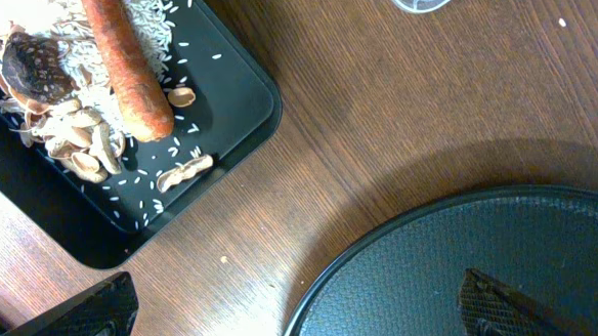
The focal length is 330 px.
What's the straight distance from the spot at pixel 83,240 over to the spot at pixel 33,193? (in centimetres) 5 cm
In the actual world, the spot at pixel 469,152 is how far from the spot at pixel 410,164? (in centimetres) 4 cm
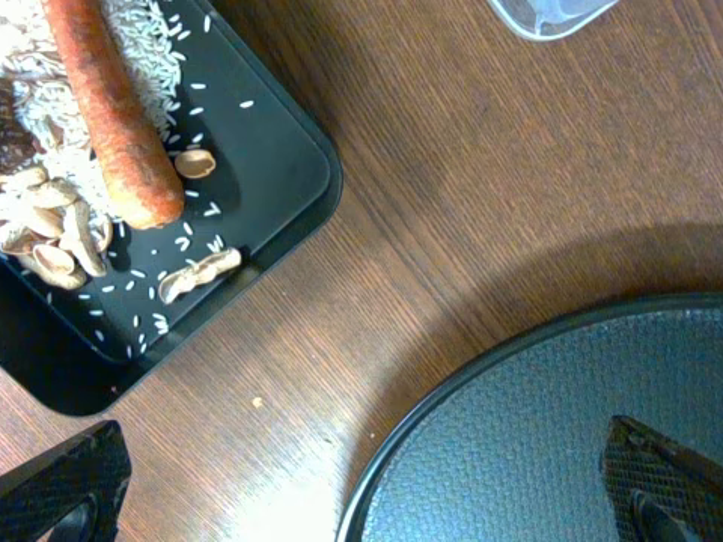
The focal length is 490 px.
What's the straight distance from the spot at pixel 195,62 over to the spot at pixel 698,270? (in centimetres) 27 cm
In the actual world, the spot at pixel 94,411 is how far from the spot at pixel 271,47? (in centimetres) 19 cm
